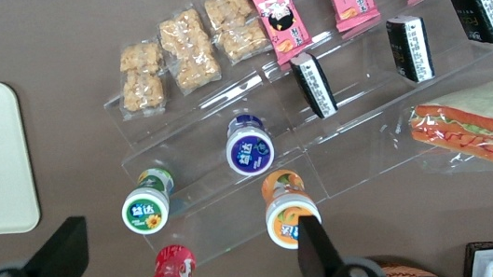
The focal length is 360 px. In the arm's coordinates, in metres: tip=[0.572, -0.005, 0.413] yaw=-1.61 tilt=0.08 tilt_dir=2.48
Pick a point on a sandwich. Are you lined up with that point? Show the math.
Sandwich: pixel (470, 120)
Spot straight below the gripper: (225, 78)
Gap right in the picture ≈ 0.251 m
Gap up in the picture ≈ -0.015 m
Picture right, in the arm's axes = (cos(yaw), sin(yaw)) = (cos(-1.61), sin(-1.61)) = (-0.039, -0.999)
Picture up, in the arm's axes = (-sin(yaw), cos(yaw)) = (0.999, -0.039)
Move = gap right * picture right + gap up * picture up = 0.251 * (-0.039, -0.999) + (-0.015) * (0.999, -0.039) = (-0.025, -0.250) m
Target = tip + move = (0.572, -0.005) + (-0.025, -0.250) = (0.547, -0.255) m
Length of the move = sqrt((-0.025)^2 + (-0.250)^2) = 0.251 m
Lined up (within 0.02 m)? 0.251 >= 0.02, so no
